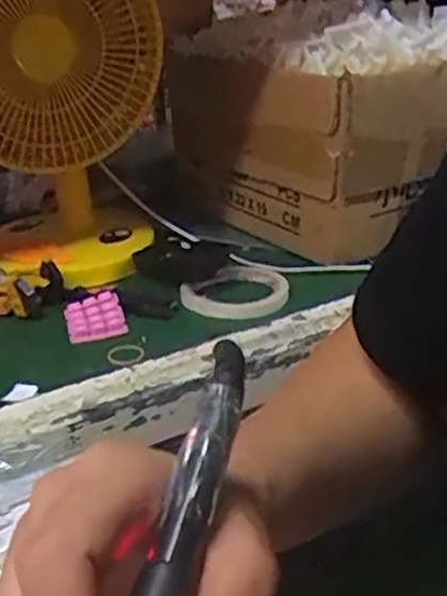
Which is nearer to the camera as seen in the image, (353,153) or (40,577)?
(40,577)

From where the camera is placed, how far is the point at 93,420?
510 mm

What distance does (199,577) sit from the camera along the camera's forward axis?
8.29 inches

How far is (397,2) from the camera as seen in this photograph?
2.549ft

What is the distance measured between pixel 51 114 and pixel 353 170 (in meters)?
0.28

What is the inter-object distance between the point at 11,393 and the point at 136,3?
0.38 m

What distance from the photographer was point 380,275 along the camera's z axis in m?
0.40

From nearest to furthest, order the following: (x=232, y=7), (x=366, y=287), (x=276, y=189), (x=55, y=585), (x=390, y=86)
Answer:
(x=55, y=585) → (x=366, y=287) → (x=390, y=86) → (x=276, y=189) → (x=232, y=7)

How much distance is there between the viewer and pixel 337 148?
27.09 inches

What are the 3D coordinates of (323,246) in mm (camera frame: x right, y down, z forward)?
(98, -50, 743)

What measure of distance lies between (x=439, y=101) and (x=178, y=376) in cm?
38.7

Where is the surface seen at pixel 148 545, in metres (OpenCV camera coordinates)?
(-0.022, 0.074, 0.215)

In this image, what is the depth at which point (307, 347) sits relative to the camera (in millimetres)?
595

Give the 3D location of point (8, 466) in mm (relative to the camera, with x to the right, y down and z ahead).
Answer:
(-139, 109, 466)

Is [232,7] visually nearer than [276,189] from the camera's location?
No

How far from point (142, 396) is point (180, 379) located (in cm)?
3.4

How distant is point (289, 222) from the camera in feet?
2.53

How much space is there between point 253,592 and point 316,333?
0.41 m

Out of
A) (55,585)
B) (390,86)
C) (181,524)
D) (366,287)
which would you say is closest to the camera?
(55,585)

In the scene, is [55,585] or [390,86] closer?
[55,585]

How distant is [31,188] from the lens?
36.29 inches

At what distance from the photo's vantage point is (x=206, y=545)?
0.22 meters

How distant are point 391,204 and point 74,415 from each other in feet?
1.30
